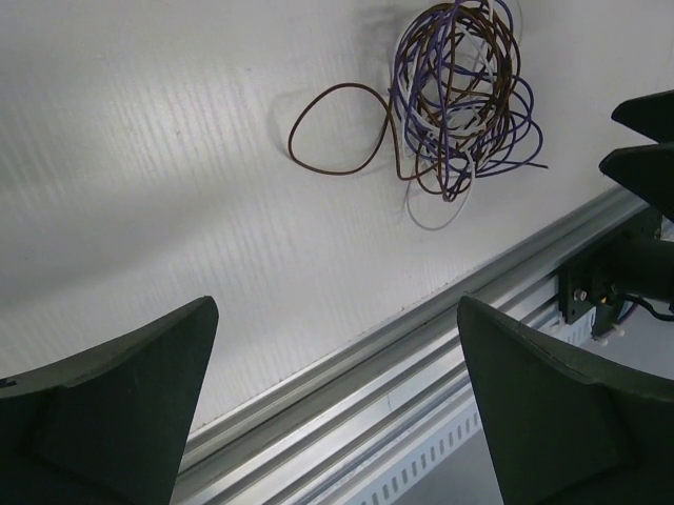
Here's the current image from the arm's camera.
Question: Which is the far one, the surface at x=422, y=82 or the surface at x=615, y=366?
Answer: The surface at x=422, y=82.

Question: How far away does the surface at x=269, y=58 sit from the point where this was shot?
Answer: 202 mm.

Question: What's the camera's distance to the surface at x=508, y=455?
Answer: 104 mm.

Question: Estimate the real-world distance between the surface at x=422, y=82 and the surface at x=508, y=455.
Answer: 201 mm.

Question: Work out how far the surface at x=47, y=469 is from the camera's viewpoint.
Answer: 67 mm.

Question: Between the surface at x=269, y=58 and the surface at x=76, y=385, what's the distance?
Answer: 178 mm.

Question: Is the surface at x=76, y=385 at a shallower depth than the surface at x=341, y=268?
Answer: Yes.

